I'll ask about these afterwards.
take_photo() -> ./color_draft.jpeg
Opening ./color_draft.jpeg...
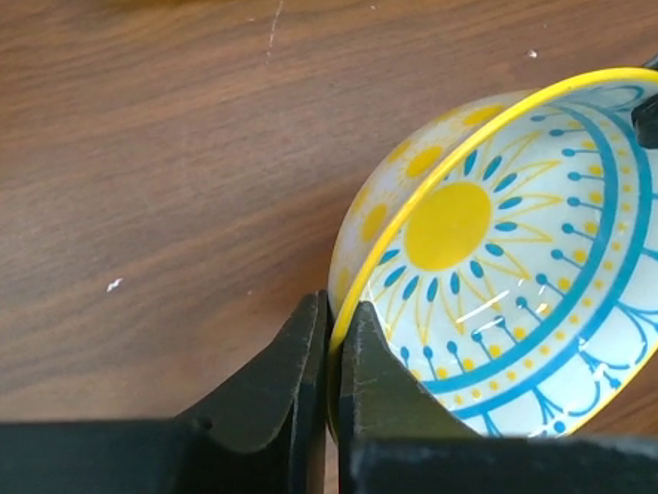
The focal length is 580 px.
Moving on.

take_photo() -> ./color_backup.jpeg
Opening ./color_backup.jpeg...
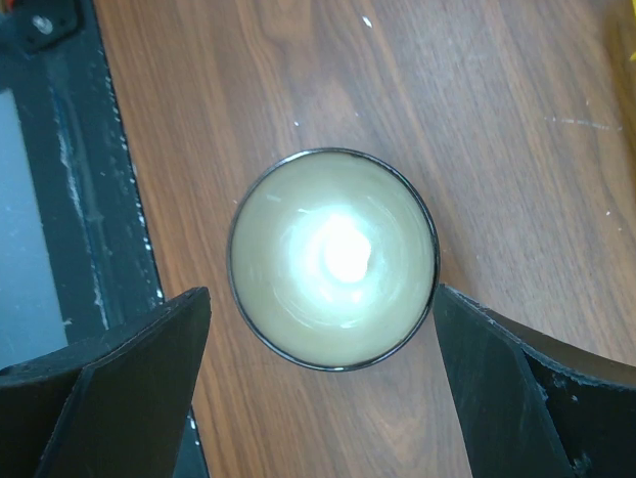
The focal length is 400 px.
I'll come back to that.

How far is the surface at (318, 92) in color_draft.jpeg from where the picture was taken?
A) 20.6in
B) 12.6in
B
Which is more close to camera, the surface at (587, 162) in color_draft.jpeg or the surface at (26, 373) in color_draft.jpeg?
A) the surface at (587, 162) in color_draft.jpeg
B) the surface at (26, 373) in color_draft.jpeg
A
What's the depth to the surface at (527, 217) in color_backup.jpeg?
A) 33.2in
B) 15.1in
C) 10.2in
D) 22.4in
C
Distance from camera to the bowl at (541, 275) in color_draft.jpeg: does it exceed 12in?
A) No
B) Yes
A
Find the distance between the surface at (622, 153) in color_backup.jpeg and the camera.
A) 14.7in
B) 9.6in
B
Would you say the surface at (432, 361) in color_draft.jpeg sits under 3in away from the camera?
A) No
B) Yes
A
